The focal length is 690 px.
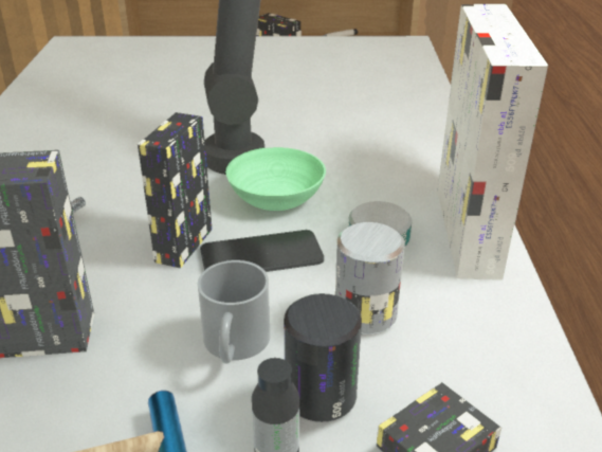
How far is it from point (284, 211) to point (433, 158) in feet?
0.960

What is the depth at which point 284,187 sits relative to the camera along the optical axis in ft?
3.475

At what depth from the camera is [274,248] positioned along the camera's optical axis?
920 millimetres

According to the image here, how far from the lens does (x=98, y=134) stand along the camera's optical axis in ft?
3.999

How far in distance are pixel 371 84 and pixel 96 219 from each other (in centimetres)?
66.8

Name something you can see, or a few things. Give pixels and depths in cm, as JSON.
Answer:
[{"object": "mug", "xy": [234, 317], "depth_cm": 72.3}, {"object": "can", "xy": [324, 355], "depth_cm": 63.2}, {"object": "bowl", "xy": [275, 177], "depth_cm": 107.3}, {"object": "bottle", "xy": [275, 416], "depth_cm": 59.5}]

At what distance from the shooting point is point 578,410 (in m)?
0.701

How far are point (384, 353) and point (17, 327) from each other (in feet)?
1.308

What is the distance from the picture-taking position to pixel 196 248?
3.048 ft

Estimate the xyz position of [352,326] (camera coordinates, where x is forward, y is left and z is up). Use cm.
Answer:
(64.1, -4.8, -9.3)

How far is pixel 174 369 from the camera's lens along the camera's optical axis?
0.745 meters

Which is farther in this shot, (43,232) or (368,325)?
(368,325)

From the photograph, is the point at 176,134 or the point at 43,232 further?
the point at 176,134

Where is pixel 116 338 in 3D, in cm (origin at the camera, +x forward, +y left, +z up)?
(78.7, 21.0, -12.8)

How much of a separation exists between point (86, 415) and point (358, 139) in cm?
69.2

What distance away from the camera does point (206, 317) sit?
73.8 cm

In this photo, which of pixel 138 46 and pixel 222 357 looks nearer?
pixel 222 357

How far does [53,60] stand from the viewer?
5.000ft
